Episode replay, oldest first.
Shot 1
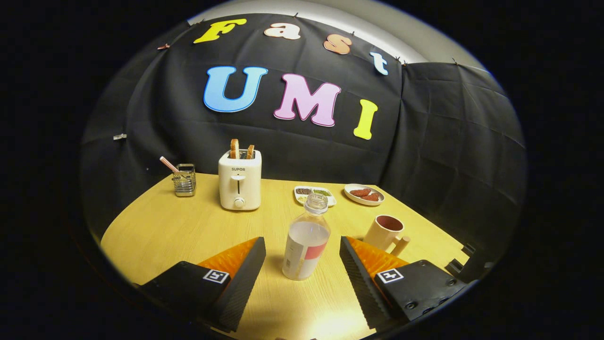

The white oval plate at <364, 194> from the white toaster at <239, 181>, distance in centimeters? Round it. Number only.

54

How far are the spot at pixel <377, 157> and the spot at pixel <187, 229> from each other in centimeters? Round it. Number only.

117

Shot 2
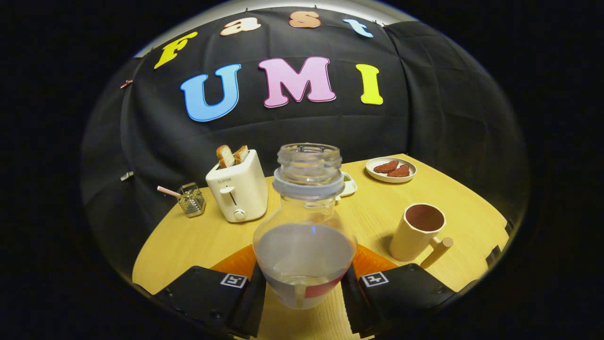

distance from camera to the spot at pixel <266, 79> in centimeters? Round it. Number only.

55

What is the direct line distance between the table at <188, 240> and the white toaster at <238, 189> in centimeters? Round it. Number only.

24

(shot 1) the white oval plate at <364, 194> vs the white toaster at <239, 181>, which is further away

white oval plate

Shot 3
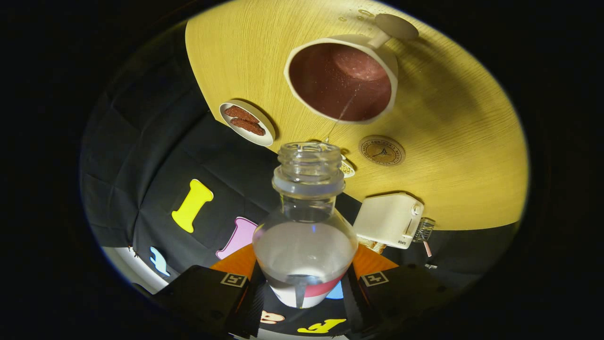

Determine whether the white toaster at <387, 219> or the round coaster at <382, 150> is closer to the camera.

round coaster

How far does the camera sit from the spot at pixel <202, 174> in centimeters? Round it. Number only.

66

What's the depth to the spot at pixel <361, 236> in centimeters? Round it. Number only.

43

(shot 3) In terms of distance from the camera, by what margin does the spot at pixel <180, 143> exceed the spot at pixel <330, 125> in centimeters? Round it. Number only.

37

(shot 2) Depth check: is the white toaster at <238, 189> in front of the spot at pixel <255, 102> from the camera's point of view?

yes

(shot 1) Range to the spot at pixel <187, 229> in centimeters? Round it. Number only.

26

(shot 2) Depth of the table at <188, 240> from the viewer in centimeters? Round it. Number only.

29

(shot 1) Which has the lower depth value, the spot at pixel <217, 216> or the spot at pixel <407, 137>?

spot at pixel <217, 216>

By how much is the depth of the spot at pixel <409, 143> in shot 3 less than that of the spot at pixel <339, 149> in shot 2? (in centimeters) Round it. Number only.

55

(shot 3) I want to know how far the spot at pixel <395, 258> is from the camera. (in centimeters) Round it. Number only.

67

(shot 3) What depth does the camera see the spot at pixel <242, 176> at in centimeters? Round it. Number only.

68

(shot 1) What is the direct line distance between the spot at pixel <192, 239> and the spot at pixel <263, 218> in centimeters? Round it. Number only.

20

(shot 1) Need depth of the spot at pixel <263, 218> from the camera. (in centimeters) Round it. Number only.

40

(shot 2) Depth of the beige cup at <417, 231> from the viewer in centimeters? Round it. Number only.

17

